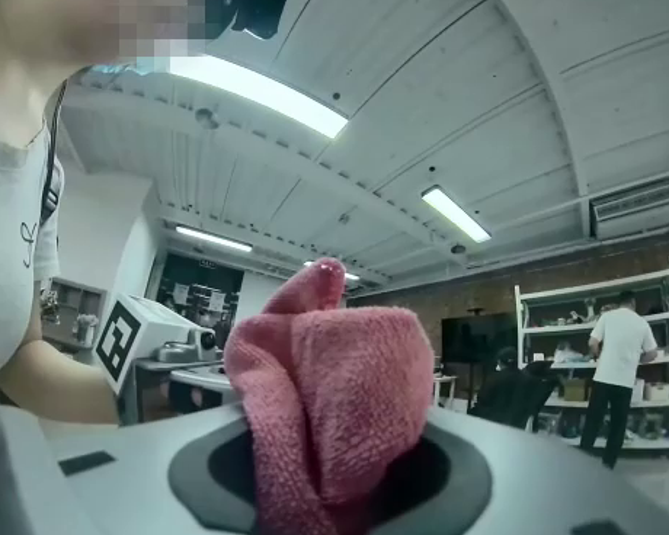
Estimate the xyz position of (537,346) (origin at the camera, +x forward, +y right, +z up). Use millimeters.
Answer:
(2254, 2816, -1031)

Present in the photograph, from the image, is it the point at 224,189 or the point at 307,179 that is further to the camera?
the point at 224,189

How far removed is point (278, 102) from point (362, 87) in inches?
26.05

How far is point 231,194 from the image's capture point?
2.796 m

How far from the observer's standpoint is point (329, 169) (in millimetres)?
2284

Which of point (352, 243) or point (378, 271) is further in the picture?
point (378, 271)

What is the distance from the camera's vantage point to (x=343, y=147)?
2.000 m

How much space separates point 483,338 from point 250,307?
4.400 m

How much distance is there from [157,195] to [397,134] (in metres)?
3.320

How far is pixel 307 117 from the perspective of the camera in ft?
4.282

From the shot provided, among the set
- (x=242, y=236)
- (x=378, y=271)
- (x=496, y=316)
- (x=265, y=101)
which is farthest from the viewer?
(x=378, y=271)

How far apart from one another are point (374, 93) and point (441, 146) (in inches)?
30.89

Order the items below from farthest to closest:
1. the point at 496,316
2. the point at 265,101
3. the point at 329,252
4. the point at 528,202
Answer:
the point at 329,252
the point at 496,316
the point at 528,202
the point at 265,101

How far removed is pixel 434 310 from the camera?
410.5cm

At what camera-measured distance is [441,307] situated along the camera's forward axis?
3.982 meters

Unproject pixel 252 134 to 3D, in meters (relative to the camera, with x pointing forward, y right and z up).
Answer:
(1.869, -0.765, 1.258)

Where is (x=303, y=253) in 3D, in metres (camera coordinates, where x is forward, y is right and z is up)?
(4.256, -0.607, 0.271)

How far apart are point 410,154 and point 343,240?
6.747ft

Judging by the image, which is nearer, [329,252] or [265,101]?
[265,101]

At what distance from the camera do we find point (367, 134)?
5.981ft

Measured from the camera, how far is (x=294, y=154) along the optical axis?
6.840 feet

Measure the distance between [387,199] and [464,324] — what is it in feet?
7.391

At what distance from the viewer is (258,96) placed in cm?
116.5
